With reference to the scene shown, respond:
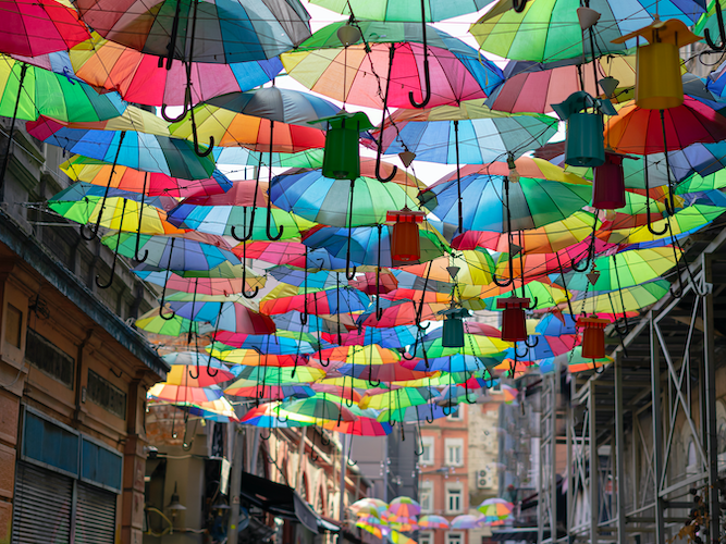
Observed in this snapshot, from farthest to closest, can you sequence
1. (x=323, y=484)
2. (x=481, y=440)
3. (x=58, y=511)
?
(x=481, y=440) > (x=323, y=484) > (x=58, y=511)

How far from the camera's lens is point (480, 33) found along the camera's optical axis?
787 centimetres

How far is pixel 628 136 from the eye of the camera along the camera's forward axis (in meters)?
8.72

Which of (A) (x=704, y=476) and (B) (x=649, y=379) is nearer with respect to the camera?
(A) (x=704, y=476)

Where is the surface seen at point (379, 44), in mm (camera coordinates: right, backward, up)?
(134, -8591, 1869)

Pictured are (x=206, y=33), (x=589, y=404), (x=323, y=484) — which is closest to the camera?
(x=206, y=33)

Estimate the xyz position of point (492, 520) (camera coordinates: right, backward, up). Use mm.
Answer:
(5371, -43495, -10306)

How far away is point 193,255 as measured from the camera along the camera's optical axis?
527 inches

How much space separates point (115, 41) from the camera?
291 inches

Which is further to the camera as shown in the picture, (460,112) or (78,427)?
(78,427)

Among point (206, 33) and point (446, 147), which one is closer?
point (206, 33)

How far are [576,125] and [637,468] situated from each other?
18174 mm

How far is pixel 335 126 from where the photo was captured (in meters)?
8.26

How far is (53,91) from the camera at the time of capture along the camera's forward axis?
8926 millimetres

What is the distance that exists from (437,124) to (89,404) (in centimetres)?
728

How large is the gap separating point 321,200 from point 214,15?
3.80 m

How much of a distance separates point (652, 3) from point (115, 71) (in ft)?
14.0

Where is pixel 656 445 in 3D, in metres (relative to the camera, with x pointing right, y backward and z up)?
(4.31, -15.30, -2.54)

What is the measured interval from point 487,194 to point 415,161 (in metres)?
0.90

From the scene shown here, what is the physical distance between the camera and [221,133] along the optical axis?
9616mm

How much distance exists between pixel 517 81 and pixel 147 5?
9.95ft

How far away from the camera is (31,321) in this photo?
12100mm

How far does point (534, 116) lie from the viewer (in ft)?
31.4
